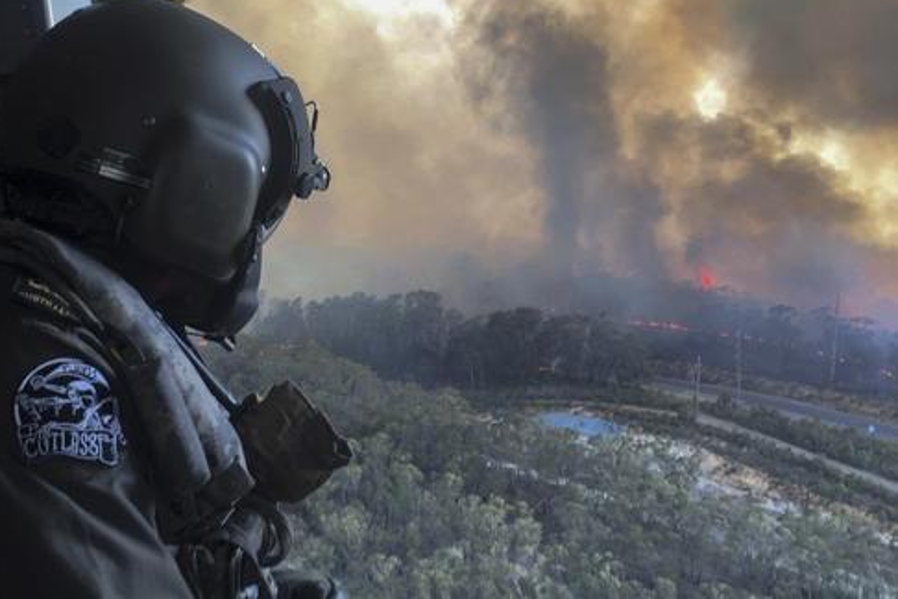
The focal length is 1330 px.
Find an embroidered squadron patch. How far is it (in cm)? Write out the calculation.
Pixel: (69, 415)
Edge pixels: (23, 381), (121, 452)
Size in the image = sqrt((121 - 23)^2 + (452 - 381)^2) = 121 px
Real size: about 9.5 cm
Distance = focal length * real size / size in the image = 1330 * 9.5 / 121 = 104.4 cm
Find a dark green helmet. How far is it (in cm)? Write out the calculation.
Pixel: (159, 152)
Edge pixels: (48, 34), (259, 259)
Size in the image = sqrt((259 - 48)^2 + (259 - 34)^2) = 308 px
Real size: about 29.4 cm
Distance = focal length * real size / size in the image = 1330 * 29.4 / 308 = 127.0 cm
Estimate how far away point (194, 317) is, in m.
1.37
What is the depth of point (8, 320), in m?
1.08
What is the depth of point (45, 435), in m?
1.04
